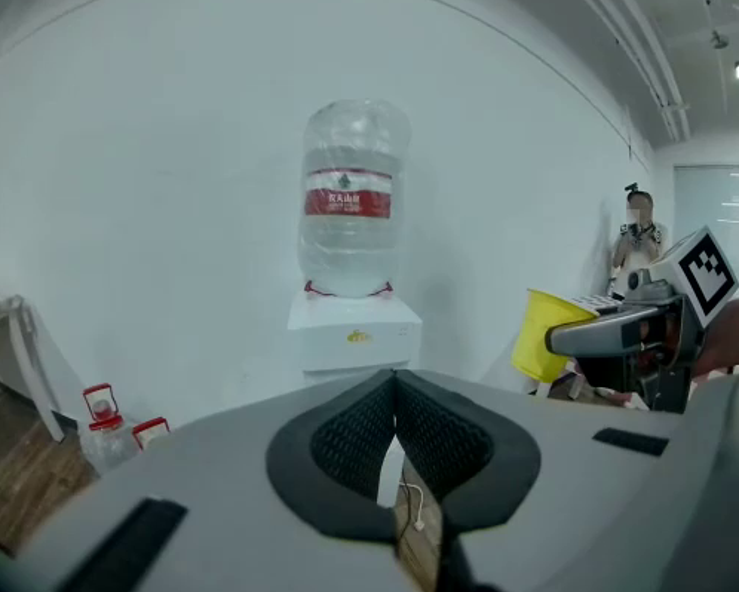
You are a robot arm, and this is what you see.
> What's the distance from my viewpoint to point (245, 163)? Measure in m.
0.513 meters.
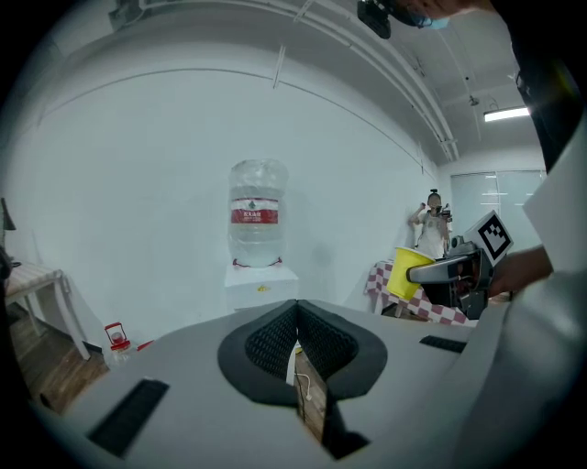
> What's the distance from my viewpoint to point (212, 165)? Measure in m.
0.586 meters.
